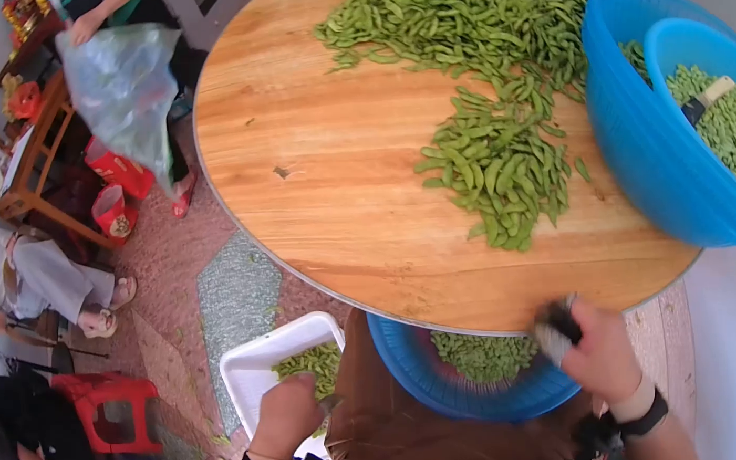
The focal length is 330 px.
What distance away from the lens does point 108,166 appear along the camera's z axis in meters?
1.223

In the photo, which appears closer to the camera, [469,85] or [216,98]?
[469,85]

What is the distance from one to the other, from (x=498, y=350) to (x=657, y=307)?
102.2 centimetres

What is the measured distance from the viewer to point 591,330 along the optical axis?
22.4cm

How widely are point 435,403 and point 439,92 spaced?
454 mm

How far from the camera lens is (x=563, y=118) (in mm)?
385

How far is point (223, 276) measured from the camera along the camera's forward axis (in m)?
1.249

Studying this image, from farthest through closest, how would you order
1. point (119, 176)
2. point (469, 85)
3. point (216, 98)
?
point (119, 176), point (216, 98), point (469, 85)

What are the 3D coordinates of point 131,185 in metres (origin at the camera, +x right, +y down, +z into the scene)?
(-1.280, -0.222, 1.378)

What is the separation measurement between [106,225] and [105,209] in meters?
0.096

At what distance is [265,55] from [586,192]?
59.0 cm

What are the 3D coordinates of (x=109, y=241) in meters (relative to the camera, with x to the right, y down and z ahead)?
(-1.525, 0.080, 1.439)

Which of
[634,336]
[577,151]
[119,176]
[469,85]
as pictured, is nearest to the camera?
[577,151]

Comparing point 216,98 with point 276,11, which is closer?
point 216,98

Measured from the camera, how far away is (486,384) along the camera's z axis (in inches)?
20.13

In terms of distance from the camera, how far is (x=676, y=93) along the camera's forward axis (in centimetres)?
25.1

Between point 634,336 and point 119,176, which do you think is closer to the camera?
point 634,336

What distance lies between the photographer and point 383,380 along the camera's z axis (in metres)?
0.502

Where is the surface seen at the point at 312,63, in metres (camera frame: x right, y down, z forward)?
(-0.102, -0.283, 0.497)

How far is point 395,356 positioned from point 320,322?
0.371 metres

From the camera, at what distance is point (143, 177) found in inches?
55.02

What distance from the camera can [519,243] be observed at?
0.335 m

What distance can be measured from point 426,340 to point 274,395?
12.61 inches
